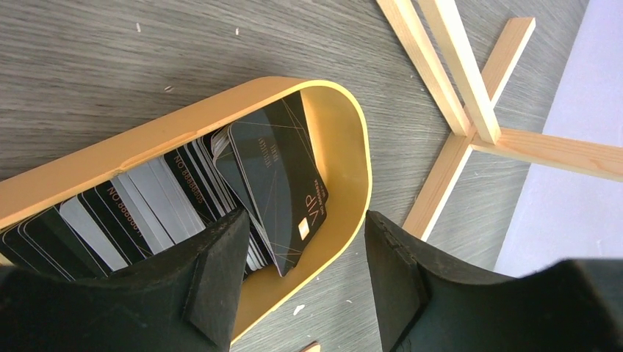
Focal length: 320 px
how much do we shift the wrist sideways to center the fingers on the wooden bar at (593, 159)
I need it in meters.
right: 0.219m
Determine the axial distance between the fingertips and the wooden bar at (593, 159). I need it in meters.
0.083m
